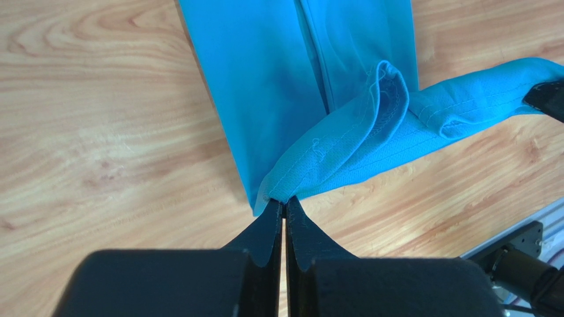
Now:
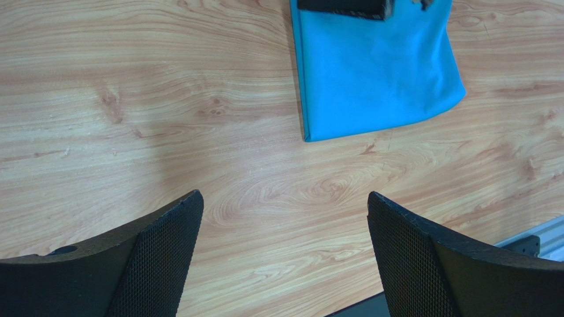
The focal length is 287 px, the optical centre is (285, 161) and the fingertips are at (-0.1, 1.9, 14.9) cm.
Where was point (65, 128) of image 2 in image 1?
out of view
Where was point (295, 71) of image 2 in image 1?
[208, 104]
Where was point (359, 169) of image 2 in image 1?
[314, 200]
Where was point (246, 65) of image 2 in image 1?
[134, 111]
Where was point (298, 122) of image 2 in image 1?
[224, 164]
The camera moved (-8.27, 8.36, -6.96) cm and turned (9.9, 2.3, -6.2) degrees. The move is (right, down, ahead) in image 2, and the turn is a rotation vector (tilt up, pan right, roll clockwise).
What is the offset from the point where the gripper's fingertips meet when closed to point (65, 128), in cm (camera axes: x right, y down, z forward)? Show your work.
Match in image 1: out of view, so can't triangulate
Depth by eye ≈ 23.7 cm
Right of the camera ≈ -18.4 cm
Down from the camera ≈ -2.7 cm
Offset = (right, down, depth) − fingertips = (-18.4, -2.7, 23.7) − (-0.1, 1.9, 14.9) = (-18.3, -4.6, 8.8) cm
Between the fingers? no
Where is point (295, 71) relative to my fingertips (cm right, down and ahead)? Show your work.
Match in image 1: (208, 104)
Lens distortion: small
With the camera's turn undone = (208, 104) rotated by (-9.9, -2.3, 6.2) degrees = (201, 145)
Parallax in x = 201 − 295 = -94 px
Pixels from centre = 201 − 285 = -84 px
Depth = (focal length × move right − pixels from centre × move ahead) ÷ parallax = (287 × (-8.27) − (-84) × (-6.96)) ÷ (-94) = (-2373.49 − 584.64) ÷ (-94) = -2958.13 ÷ (-94) = 31.5 cm
Right of the camera = (x − centre x) × depth ÷ focal length = (295 − 285) × 31.5 ÷ 287 = 1.1 cm
Down from the camera = (y − centre y) × depth ÷ focal length = (71 − 161) × 31.5 ÷ 287 = -9.9 cm
Offset = (right, down, depth) − fingertips = (1.1, -9.9, 31.5) − (-0.1, 1.9, 14.9) = (1.2, -11.8, 16.6) cm
Between the fingers? no
